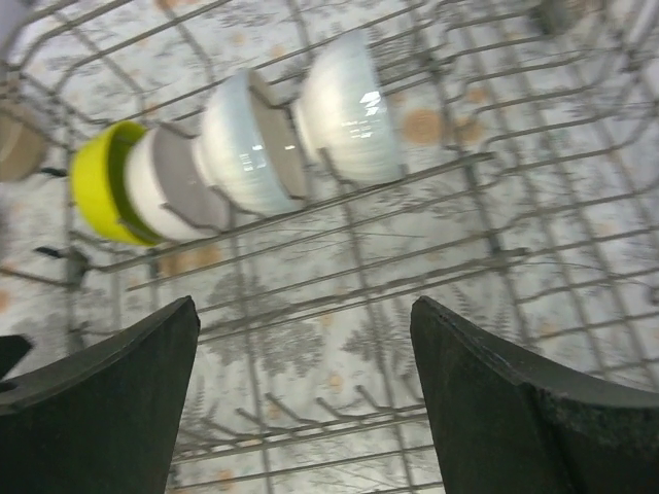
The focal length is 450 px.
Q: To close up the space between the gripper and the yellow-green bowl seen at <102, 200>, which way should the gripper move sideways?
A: left
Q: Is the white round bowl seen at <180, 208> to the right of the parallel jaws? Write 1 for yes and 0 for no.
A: 0
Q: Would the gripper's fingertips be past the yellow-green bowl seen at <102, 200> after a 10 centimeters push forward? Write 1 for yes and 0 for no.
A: 0
